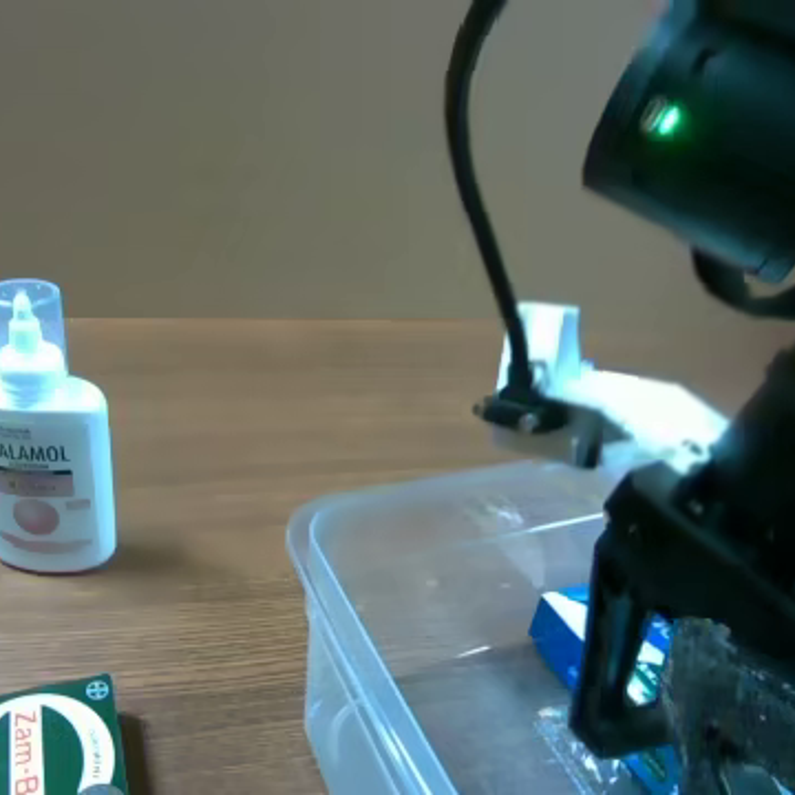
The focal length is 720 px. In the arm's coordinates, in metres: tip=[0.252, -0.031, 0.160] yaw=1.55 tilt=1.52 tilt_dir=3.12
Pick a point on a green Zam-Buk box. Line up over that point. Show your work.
Green Zam-Buk box: pixel (45, 749)
Spot straight below the gripper: below the image
Error right in the image ~ -0.077 m
Error up in the image ~ 0.083 m
Image right, in the arm's axes = (cos(yaw), sin(yaw)) = (cos(1.55), sin(1.55)) = (0.021, 1.000)
Image up, in the arm's axes = (-sin(yaw), cos(yaw)) = (-1.000, 0.021)
Move = error right * image right + error up * image up = -0.077 * (0.021, 1.000) + 0.083 * (-1.000, 0.021) = (-0.085, -0.075) m
Goal = tip + move = (0.252, -0.031) + (-0.085, -0.075) = (0.167, -0.106) m
Length of the move = sqrt((-0.085)**2 + (-0.075)**2) = 0.113 m
Lined up already (within 0.02 m)? 0.113 >= 0.02, so no
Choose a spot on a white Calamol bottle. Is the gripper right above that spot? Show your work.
White Calamol bottle: pixel (38, 460)
Spot straight below the gripper: below the image
Error right in the image ~ -0.111 m
Error up in the image ~ 0.188 m
Image right, in the arm's axes = (cos(yaw), sin(yaw)) = (cos(1.55), sin(1.55)) = (0.021, 1.000)
Image up, in the arm's axes = (-sin(yaw), cos(yaw)) = (-1.000, 0.021)
Move = error right * image right + error up * image up = -0.111 * (0.021, 1.000) + 0.188 * (-1.000, 0.021) = (-0.190, -0.107) m
Goal = tip + move = (0.252, -0.031) + (-0.190, -0.107) = (0.062, -0.138) m
Length of the move = sqrt((-0.190)**2 + (-0.107)**2) = 0.218 m
Lined up (within 0.02 m)? 0.218 >= 0.02, so no
